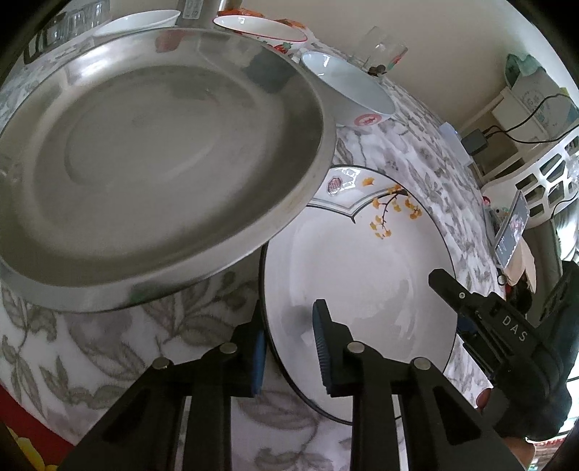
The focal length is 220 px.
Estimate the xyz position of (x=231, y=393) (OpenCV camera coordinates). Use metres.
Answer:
(-0.019, 0.048, 0.062)

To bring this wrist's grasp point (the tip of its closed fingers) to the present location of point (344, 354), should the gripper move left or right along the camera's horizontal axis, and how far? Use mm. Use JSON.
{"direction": "right", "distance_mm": 21}

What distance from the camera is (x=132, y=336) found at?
9.2 centimetres

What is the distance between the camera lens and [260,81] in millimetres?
137

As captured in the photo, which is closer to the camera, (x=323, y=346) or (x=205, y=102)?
(x=323, y=346)

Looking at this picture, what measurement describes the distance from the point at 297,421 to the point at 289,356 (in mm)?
56

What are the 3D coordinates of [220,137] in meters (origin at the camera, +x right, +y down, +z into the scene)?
(-0.043, -0.070, 0.122)

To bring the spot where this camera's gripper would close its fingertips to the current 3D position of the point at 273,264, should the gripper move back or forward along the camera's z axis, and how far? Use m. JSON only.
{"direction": "back", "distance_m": 0.018}

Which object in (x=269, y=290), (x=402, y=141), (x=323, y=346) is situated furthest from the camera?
(x=402, y=141)

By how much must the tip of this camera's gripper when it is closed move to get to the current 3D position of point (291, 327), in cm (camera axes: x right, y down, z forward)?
(0.2, 0.8, -1.4)

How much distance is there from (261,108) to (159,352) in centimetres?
17.2

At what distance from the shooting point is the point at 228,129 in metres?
0.126

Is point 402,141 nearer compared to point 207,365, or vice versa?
point 207,365

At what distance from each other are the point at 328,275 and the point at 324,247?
0.019 m

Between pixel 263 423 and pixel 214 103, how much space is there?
214mm

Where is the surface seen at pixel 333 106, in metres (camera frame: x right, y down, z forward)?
(0.040, -0.127, 0.165)

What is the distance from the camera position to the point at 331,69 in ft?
0.643

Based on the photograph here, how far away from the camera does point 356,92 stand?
0.209 meters

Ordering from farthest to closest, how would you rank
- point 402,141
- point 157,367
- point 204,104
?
point 402,141
point 204,104
point 157,367

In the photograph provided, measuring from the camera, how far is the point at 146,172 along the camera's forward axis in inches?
3.95

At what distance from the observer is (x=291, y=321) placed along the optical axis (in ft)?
0.387

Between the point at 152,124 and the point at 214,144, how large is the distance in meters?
0.049

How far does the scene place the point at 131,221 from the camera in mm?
88

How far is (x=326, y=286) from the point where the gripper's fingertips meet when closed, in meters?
0.030

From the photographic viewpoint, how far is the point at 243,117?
13.2 centimetres

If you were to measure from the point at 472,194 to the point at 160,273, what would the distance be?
52.1cm
